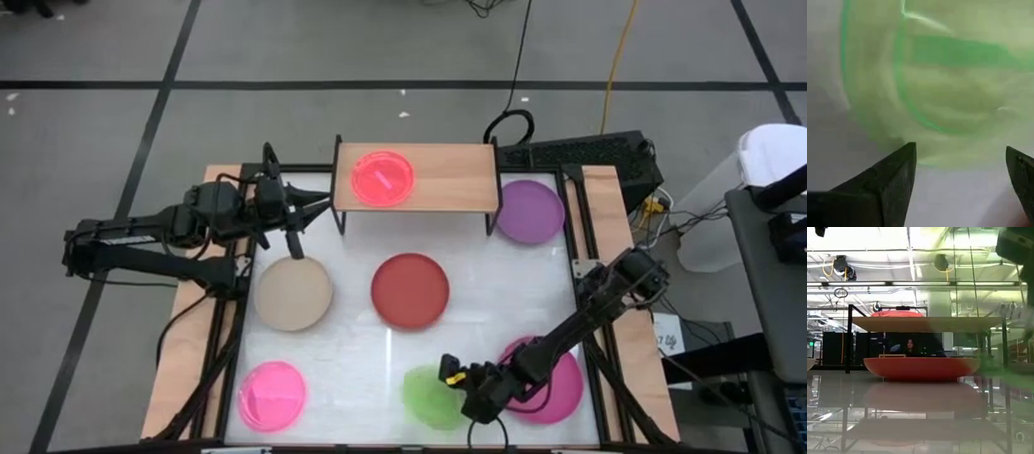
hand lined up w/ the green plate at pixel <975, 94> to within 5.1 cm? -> yep
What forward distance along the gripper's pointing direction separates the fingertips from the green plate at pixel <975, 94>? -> about 4.7 cm
